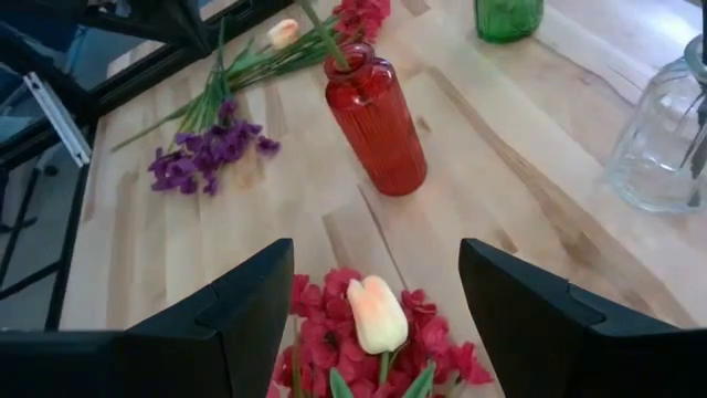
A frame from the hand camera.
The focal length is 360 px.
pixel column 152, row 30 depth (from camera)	55 cm.
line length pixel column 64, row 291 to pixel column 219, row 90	31 cm.
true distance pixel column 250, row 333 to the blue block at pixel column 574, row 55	Can't see any blue block.
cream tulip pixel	column 377, row 313
